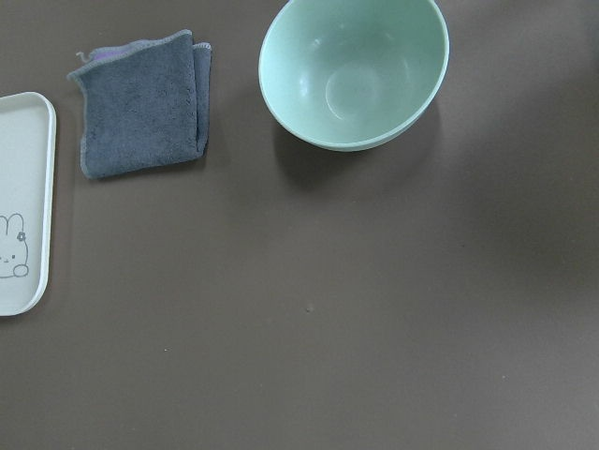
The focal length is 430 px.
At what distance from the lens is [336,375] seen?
1.072 feet

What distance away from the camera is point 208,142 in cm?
38.8

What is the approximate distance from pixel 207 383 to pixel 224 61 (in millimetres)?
282

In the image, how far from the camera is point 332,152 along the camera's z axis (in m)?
0.355

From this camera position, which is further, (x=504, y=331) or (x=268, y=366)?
(x=268, y=366)

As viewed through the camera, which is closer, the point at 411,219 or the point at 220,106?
the point at 411,219

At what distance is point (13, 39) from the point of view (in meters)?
0.472

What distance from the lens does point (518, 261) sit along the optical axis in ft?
1.006

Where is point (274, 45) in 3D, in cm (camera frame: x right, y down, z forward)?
(-2.0, -13.4, 32.7)

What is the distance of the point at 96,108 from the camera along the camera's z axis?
41.4 centimetres

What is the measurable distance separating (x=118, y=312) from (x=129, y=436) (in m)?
0.103

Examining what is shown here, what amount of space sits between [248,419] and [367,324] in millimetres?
120

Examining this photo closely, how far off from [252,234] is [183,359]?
0.118 meters

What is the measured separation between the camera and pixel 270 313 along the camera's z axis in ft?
1.141

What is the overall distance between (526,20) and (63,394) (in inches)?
19.56

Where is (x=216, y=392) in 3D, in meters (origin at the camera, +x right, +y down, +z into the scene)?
(-0.068, 0.136, 0.349)

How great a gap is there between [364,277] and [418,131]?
0.121 meters

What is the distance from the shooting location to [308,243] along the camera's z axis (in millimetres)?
349

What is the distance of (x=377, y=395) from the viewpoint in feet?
1.039

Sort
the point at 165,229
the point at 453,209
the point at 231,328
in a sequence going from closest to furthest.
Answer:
1. the point at 453,209
2. the point at 231,328
3. the point at 165,229

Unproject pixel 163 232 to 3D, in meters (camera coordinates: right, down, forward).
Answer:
(-0.122, 0.008, 0.385)

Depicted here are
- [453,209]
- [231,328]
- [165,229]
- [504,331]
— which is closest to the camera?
[504,331]

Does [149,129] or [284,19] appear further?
[149,129]
